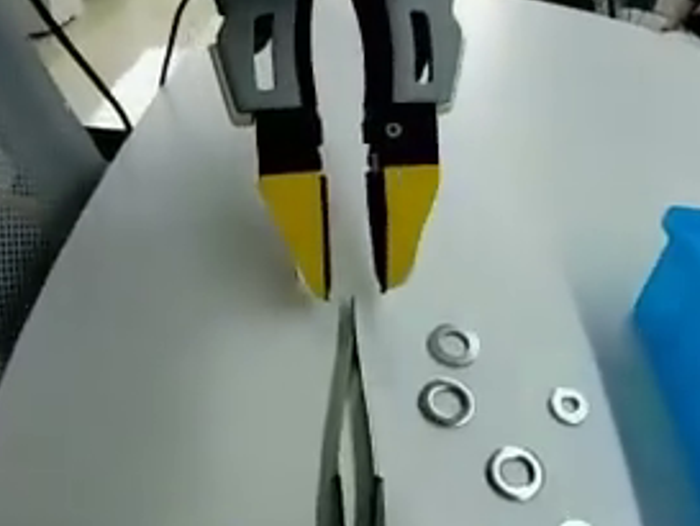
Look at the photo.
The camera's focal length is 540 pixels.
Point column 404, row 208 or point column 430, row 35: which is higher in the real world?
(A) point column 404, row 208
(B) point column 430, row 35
B
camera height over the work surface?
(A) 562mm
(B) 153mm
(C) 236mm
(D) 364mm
B
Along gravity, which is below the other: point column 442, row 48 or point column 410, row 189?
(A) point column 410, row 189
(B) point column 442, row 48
A
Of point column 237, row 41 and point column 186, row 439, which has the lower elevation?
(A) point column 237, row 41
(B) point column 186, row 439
B
